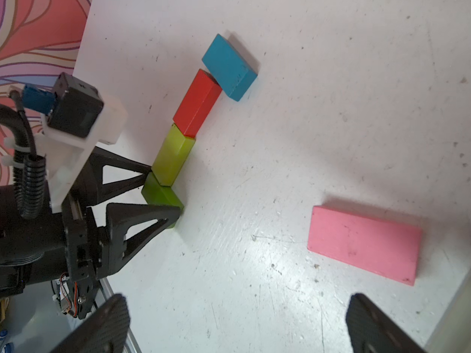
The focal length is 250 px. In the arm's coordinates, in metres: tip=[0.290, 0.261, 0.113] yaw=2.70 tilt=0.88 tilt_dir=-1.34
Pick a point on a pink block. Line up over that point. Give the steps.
Pink block: pixel (363, 244)
Where the gripper would land: (331, 265)
Gap right in the picture ≈ 0.025 m
Gap up in the picture ≈ 0.016 m
Picture right, in the arm's axes = (cos(yaw), sin(yaw)) = (cos(2.70), sin(2.70)) = (-0.904, 0.427)
Picture up, in the arm's axes = (-sin(yaw), cos(yaw)) = (-0.427, -0.904)
Move = gap right · picture right + gap up · picture up = 0.025 · (-0.904, 0.427) + 0.016 · (-0.427, -0.904) = (-0.029, -0.004) m
Goal = tip + move = (0.290, 0.261) + (-0.029, -0.004) = (0.261, 0.257) m
Length of the move = √((-0.029)² + (-0.004)²) = 0.029 m
Already lined up (within 0.02 m)? 0.029 ≥ 0.02, so no
